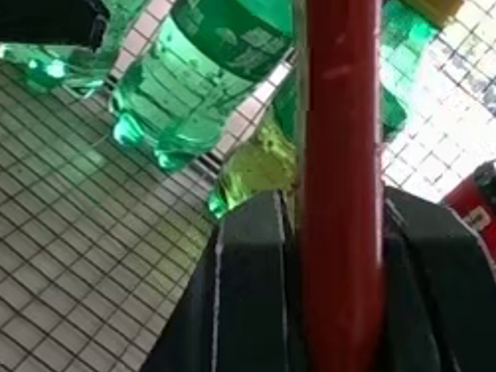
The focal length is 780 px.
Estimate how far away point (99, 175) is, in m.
0.354
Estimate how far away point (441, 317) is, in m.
0.067
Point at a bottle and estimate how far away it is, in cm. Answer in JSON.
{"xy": [226, 32], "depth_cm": 35.1}
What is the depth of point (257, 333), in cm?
6.5
